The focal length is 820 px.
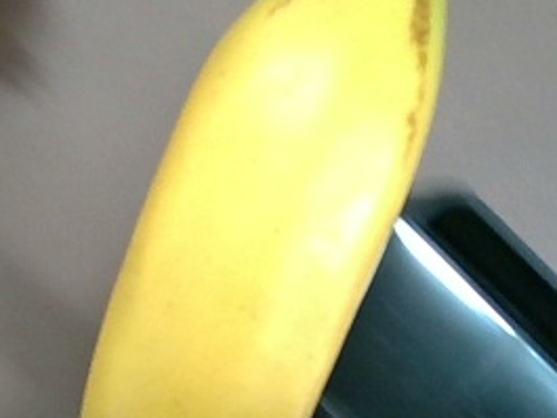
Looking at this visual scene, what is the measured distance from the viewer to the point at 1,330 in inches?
14.01

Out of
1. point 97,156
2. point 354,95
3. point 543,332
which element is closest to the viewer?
point 354,95

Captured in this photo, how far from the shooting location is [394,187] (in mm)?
116

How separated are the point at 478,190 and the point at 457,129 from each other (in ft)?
0.093

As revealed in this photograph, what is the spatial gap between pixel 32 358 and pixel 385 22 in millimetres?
291

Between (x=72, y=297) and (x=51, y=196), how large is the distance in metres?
0.046

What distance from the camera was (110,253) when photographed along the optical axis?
1.167ft

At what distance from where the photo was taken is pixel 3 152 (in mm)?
346

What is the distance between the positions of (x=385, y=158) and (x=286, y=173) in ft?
0.045

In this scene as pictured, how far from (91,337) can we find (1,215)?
6.7cm

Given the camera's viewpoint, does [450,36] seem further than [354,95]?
Yes

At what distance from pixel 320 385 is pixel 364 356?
0.253 m

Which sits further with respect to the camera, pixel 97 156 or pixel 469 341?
pixel 469 341

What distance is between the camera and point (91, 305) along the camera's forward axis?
0.358 metres

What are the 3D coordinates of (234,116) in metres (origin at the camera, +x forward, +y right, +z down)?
(0.115, -0.006, -0.013)

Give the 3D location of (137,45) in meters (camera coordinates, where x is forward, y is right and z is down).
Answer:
(0.345, -0.059, -0.068)

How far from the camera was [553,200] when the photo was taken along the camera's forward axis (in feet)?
1.214

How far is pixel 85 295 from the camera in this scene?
357mm

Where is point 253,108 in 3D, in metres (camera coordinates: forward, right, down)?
(0.114, -0.004, -0.014)

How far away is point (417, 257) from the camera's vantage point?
0.368 metres

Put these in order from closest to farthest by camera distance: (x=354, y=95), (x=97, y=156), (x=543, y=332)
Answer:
(x=354, y=95) → (x=97, y=156) → (x=543, y=332)

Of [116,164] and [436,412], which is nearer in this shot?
[116,164]

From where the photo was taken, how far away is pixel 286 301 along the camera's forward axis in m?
0.116
